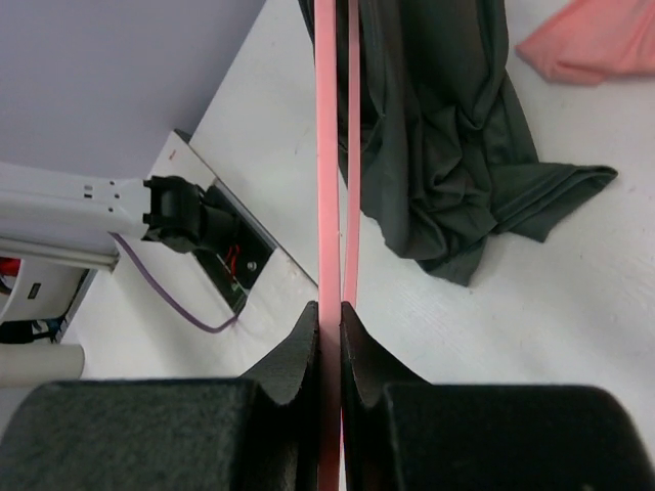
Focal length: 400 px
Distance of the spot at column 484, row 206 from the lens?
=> About 38.3 cm
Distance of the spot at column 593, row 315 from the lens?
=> About 33.7 cm
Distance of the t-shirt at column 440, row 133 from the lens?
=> About 39.7 cm
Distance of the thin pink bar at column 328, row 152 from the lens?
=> About 12.8 cm
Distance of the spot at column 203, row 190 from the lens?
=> About 63.7 cm
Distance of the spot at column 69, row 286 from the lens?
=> About 97.5 cm
